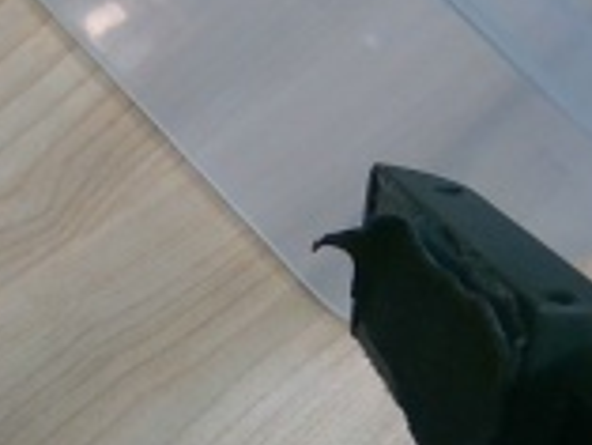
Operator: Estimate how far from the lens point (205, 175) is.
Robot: 20.8 centimetres.
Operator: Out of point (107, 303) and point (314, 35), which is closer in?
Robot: Point (107, 303).
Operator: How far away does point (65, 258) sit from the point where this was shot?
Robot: 18.4 centimetres.
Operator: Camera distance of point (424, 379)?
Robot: 9.8 centimetres.
